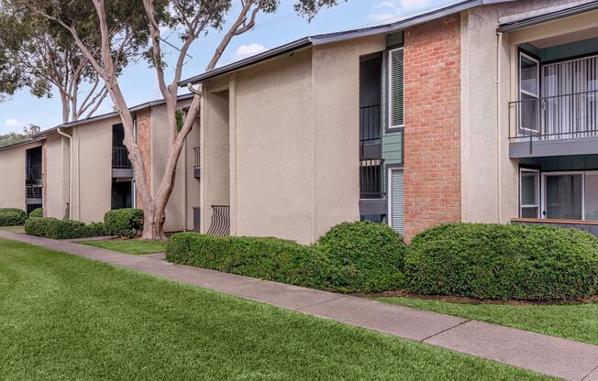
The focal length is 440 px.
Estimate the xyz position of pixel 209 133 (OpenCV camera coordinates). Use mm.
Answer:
(-2601, -1667, 12922)

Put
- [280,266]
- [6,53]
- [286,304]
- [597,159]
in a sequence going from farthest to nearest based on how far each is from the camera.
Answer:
[6,53] > [597,159] > [280,266] > [286,304]

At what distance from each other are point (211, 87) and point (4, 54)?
61.0 feet

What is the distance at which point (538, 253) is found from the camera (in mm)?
6805

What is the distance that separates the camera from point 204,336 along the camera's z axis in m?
5.28

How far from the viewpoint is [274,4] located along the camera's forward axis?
56.9 feet

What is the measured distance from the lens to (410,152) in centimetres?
966

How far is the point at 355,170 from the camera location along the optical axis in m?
9.88

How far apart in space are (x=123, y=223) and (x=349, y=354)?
14.1 metres

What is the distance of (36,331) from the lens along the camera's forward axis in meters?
5.51

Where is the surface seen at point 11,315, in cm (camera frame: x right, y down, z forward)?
(-404, 176, 625)

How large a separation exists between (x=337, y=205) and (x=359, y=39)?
151 inches

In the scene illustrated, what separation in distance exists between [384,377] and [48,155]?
2437cm

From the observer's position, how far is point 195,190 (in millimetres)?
19203

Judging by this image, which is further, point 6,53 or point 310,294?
point 6,53

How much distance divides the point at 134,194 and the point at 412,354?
1818 centimetres

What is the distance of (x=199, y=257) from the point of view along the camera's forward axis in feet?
33.4

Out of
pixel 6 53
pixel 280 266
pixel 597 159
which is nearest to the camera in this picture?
pixel 280 266

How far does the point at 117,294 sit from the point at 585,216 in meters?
10.2

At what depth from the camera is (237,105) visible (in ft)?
38.2

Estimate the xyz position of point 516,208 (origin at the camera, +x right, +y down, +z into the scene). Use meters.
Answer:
(4.81, 0.40, 9.82)

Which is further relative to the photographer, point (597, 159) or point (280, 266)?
point (597, 159)

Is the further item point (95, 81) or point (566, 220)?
point (95, 81)
